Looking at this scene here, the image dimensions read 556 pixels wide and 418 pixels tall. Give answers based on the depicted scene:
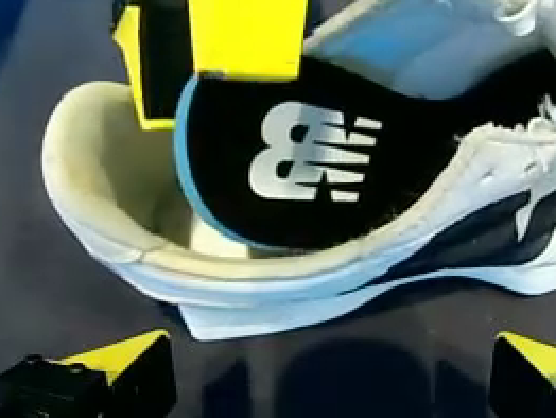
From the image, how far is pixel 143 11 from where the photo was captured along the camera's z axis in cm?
11.7

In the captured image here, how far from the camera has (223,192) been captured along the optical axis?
0.13 meters

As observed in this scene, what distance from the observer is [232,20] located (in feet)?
0.27

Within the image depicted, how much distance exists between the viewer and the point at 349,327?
7.59 inches

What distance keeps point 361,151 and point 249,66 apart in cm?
6.5

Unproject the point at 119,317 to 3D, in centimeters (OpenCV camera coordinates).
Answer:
(-8.1, 5.5, 21.2)

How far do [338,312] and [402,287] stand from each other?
0.03m

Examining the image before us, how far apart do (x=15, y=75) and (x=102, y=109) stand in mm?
226

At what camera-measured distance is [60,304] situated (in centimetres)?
22.0

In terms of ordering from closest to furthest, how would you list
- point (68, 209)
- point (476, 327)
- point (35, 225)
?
point (68, 209)
point (476, 327)
point (35, 225)

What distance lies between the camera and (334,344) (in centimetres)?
19.2

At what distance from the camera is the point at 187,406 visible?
194mm

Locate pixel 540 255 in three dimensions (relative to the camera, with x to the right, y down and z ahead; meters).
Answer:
(0.099, 0.019, 0.150)

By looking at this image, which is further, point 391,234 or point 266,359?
point 266,359

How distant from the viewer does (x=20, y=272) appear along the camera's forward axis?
23.0cm

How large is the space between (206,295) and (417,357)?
4.15 inches

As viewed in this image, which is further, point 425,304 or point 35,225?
point 35,225

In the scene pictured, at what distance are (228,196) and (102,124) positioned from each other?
0.139ft

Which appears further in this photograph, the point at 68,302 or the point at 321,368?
the point at 68,302

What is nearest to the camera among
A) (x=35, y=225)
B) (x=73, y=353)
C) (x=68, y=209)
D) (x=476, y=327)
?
(x=68, y=209)

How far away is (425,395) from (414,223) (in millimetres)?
113

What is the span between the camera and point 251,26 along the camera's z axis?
0.08m

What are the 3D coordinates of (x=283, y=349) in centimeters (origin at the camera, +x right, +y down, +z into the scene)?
(0.1, 6.3, 19.5)
